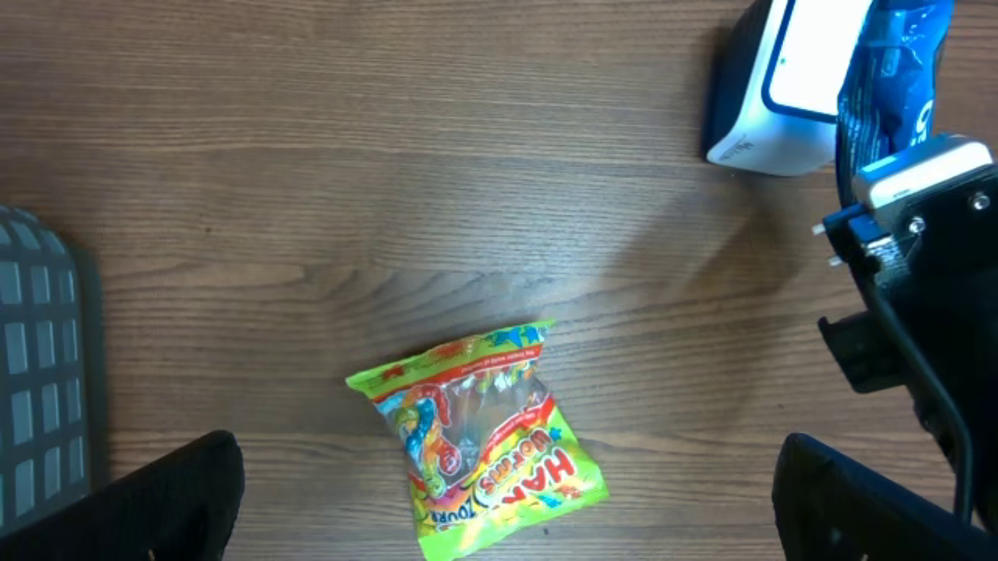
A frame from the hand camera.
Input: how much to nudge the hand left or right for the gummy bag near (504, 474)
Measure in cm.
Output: 0.2 cm to the right
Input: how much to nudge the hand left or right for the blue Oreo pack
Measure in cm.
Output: 19.7 cm to the right
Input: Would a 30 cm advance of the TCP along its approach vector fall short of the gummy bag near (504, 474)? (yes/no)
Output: no
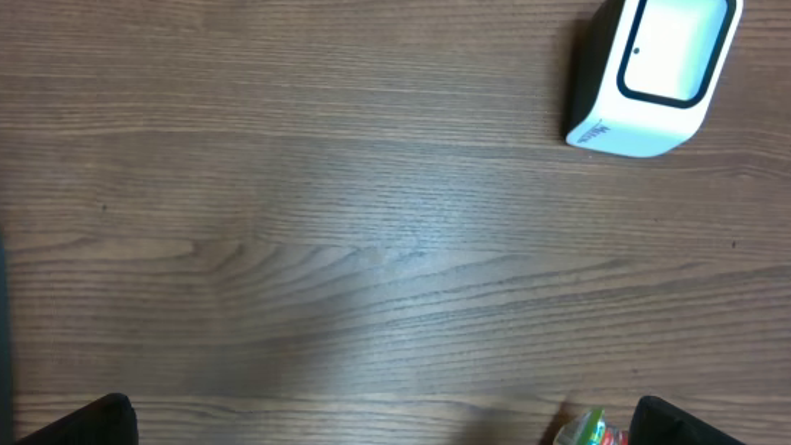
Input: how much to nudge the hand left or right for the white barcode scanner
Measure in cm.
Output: 20.6 cm to the right
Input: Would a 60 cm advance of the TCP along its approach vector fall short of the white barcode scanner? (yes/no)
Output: no
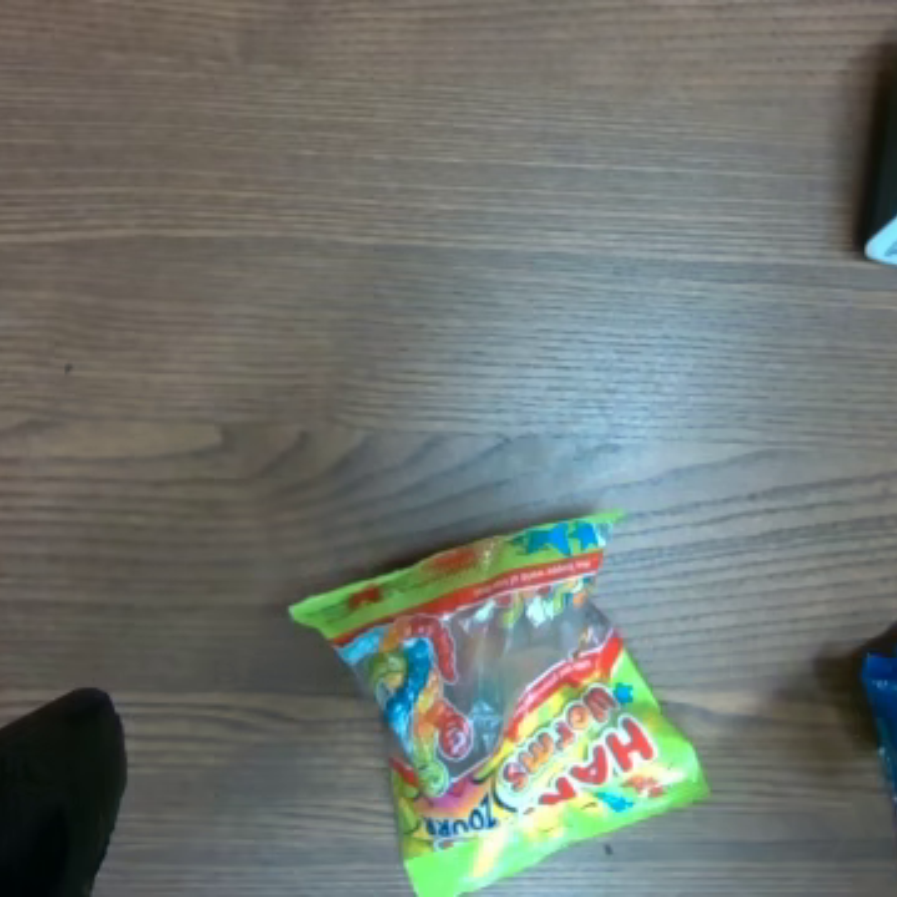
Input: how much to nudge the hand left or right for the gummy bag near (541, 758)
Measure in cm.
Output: 0.2 cm to the right
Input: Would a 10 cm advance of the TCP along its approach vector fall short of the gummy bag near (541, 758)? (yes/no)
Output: yes
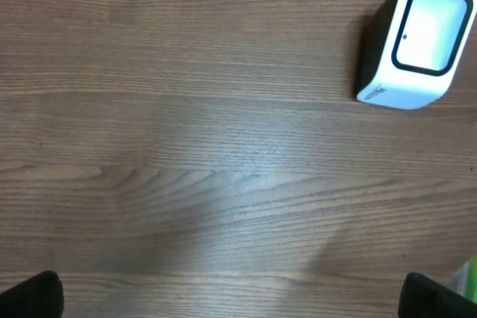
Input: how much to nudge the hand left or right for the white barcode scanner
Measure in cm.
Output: 20.5 cm to the right
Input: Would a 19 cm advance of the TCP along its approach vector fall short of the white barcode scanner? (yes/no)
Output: yes
